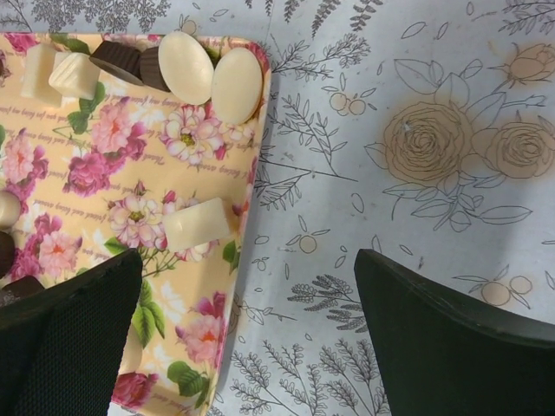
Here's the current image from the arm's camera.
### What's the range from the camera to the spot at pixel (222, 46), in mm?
203 millimetres

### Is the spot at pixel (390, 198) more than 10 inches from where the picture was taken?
no

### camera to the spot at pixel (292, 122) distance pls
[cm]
20 centimetres

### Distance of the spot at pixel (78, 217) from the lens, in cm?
23 centimetres

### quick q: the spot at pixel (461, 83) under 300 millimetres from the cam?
yes

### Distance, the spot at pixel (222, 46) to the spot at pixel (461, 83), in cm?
12 centimetres

